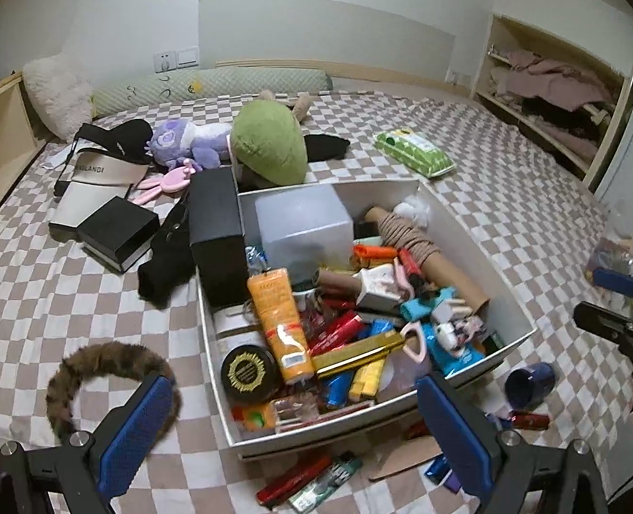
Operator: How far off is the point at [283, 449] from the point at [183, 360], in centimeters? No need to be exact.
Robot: 16 centimeters or so.
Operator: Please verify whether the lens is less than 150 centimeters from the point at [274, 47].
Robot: Yep.
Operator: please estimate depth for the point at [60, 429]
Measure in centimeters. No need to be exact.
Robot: 17 centimeters or so.
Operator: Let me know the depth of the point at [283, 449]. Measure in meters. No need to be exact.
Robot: The depth is 0.21 meters.
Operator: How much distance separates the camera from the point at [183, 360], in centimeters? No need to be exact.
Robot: About 29 centimeters.
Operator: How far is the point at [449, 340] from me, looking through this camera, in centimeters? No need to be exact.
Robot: Depth: 23 centimeters.
